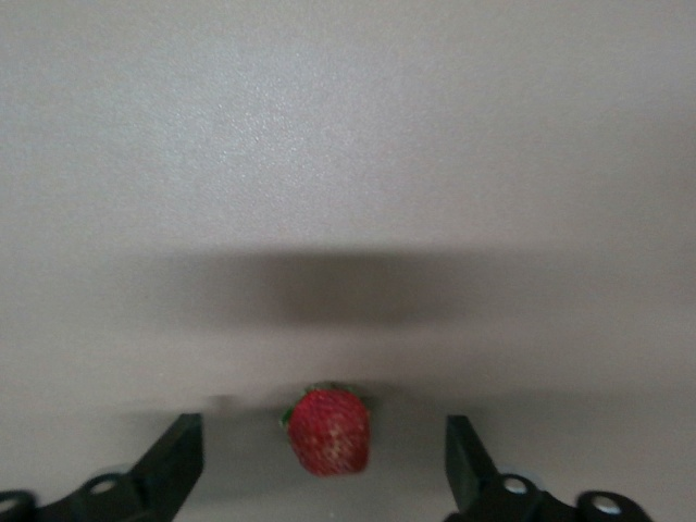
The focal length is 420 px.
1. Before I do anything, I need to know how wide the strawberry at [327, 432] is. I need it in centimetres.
3.2 cm
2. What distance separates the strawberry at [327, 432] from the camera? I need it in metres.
0.152 m
